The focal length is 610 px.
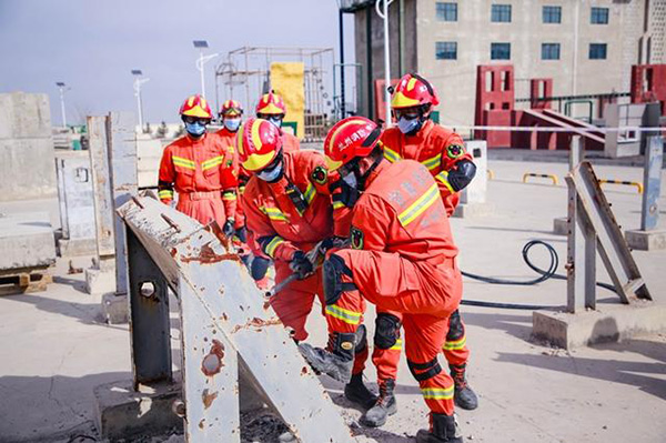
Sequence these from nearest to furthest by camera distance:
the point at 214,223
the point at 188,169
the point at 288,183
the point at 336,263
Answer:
the point at 214,223
the point at 336,263
the point at 288,183
the point at 188,169

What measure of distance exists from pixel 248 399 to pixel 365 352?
0.78 metres

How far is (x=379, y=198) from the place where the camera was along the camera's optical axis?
9.30 ft

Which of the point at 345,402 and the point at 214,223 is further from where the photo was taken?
the point at 345,402

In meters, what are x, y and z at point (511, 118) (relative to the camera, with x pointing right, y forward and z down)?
(7.50, 25.83, -4.34)

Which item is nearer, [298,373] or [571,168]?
[298,373]

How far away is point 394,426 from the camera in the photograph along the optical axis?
11.8 ft

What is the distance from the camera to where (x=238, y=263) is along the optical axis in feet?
6.89

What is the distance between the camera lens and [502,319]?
546cm

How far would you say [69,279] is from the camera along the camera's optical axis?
7547mm

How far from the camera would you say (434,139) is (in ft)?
14.9

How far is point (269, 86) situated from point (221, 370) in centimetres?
1974

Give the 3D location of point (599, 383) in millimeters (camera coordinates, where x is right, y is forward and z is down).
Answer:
(1767, 4062, 1073)

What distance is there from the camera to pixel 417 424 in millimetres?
3602

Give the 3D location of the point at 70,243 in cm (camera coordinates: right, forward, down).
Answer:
(-369, 863, 31)

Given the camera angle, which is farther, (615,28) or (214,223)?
(615,28)

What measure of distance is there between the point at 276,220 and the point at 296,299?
1.69 feet

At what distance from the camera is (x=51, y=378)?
14.6 feet

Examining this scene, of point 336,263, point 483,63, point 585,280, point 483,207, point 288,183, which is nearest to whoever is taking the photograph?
point 336,263

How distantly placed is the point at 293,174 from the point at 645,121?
18.5m

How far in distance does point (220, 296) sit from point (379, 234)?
1008 mm

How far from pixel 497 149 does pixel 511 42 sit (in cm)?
1450

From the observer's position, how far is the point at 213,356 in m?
2.10
